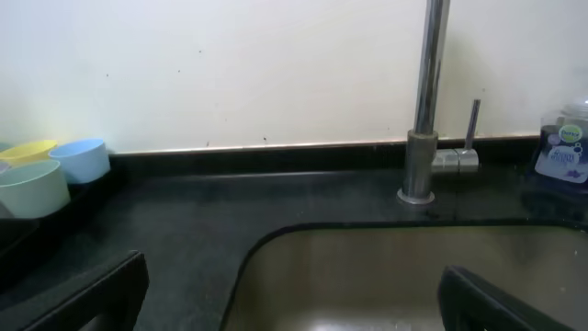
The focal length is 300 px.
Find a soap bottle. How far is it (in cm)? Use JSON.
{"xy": [565, 151], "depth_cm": 40.1}
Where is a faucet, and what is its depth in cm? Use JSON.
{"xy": [427, 109], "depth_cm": 37.6}
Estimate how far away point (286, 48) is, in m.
0.446
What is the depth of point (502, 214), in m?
0.380
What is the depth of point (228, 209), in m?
0.436
